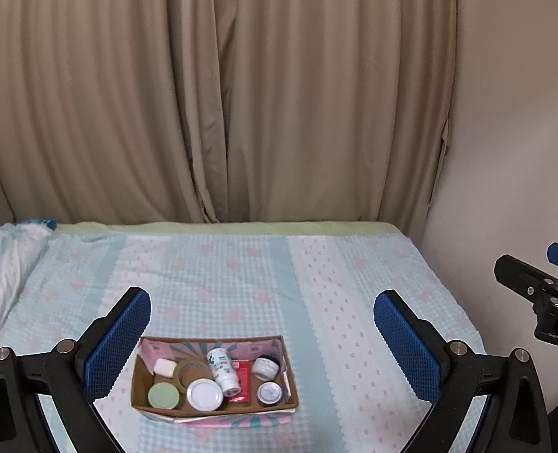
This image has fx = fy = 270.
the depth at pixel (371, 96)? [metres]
0.850 m
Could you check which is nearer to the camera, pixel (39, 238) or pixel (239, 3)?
pixel (239, 3)
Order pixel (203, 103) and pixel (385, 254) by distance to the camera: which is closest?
pixel (203, 103)
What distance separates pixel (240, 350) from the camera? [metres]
0.557 m
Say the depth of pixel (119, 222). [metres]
0.979 m
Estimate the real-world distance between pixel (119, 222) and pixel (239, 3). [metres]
0.964 m
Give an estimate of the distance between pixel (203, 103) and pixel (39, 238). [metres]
0.902 m
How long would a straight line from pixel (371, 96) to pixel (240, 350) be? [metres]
0.922 m
